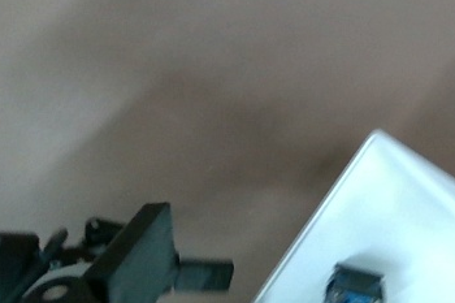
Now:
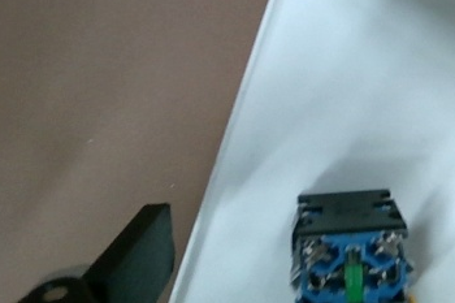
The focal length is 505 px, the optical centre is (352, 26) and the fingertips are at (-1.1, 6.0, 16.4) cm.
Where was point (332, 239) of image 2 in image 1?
[348, 293]
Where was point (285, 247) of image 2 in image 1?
[320, 289]
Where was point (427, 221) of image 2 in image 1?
[403, 296]
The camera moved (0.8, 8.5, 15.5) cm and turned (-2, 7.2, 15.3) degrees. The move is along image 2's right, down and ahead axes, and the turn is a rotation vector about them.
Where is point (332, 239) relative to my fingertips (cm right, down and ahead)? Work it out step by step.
Same point in image 1: (348, 293)
Lens distortion: small, but the point shifts too little to triangulate reliably
Depth by eye ≈ 13.6 cm
Right of the camera = (x − centre x) × depth / focal length = (332 − 352) × 13.6 / 505 = -0.5 cm
Down from the camera = (y − centre y) × depth / focal length = (239 − 26) × 13.6 / 505 = 5.7 cm
From the fingertips = (right, down, depth) − fingertips = (-0.5, 5.7, 13.6) − (-1.1, 6.0, 16.4) = (0.6, -0.3, -2.8) cm
Is that point where the fingertips would close? maybe
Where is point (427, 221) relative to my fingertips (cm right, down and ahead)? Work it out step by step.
Same point in image 1: (403, 296)
Lens distortion: small, but the point shifts too little to triangulate reliably
Depth by eye ≈ 18.2 cm
Right of the camera = (x − centre x) × depth / focal length = (427 − 352) × 18.2 / 505 = 2.7 cm
Down from the camera = (y − centre y) × depth / focal length = (221 − 26) × 18.2 / 505 = 7.0 cm
From the fingertips = (right, down, depth) − fingertips = (2.7, 7.0, 18.2) − (-1.1, 6.0, 16.4) = (3.8, 1.0, 1.8) cm
Is that point where the fingertips would close? no
